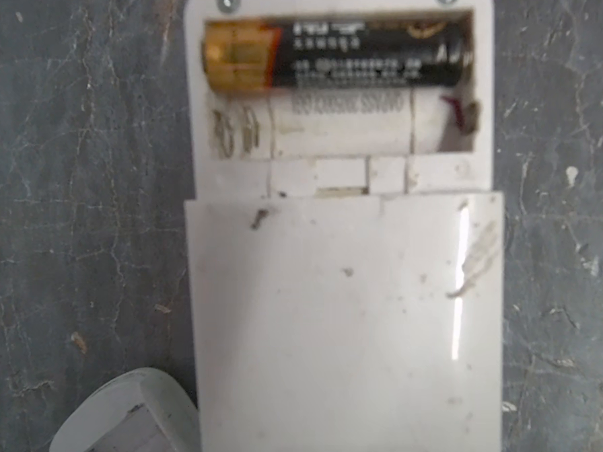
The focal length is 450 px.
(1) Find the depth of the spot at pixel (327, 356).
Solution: 78 mm
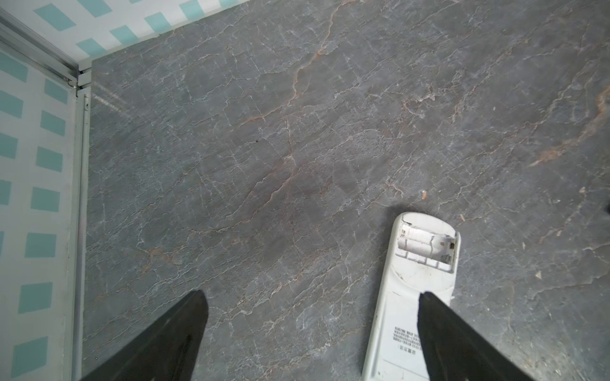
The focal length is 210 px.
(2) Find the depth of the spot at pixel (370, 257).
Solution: 210 mm
